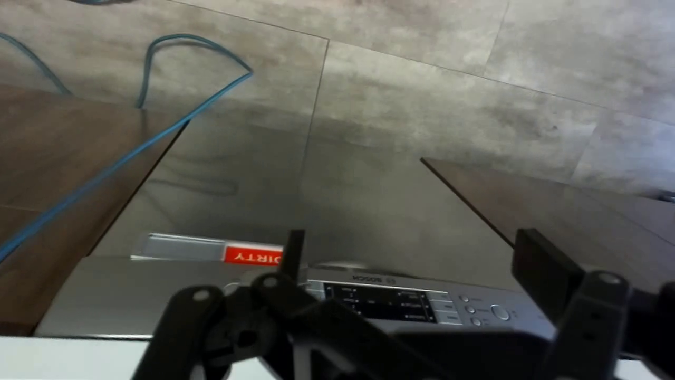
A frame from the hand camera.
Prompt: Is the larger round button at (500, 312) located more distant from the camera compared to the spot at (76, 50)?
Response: No

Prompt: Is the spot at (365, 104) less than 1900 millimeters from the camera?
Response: Yes

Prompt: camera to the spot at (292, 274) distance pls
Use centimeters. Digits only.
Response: 12.6

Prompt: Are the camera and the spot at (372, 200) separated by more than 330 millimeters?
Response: Yes

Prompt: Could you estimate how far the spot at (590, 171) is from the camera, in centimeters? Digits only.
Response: 129.7

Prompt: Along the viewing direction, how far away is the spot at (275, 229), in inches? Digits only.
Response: 20.8

